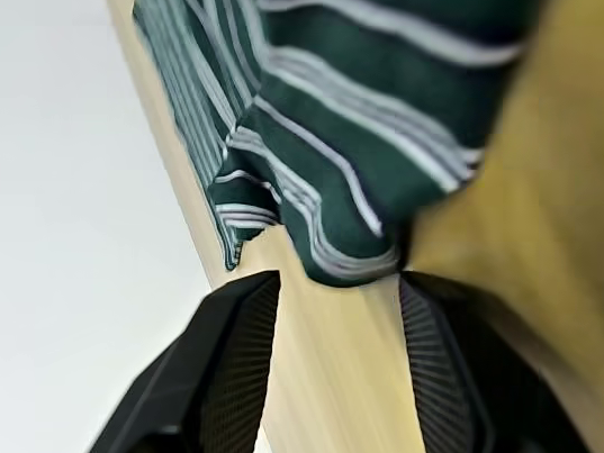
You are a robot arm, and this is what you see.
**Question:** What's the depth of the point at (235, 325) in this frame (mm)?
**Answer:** 67 mm.

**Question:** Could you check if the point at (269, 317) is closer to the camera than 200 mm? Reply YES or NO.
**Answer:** YES.

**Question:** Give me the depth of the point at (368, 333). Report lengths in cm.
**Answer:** 14.5 cm.

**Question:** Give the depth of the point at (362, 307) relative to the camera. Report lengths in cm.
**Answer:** 14.1 cm.

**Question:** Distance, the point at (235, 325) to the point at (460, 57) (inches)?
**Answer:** 2.8 in.

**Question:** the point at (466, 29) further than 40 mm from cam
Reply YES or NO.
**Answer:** YES.

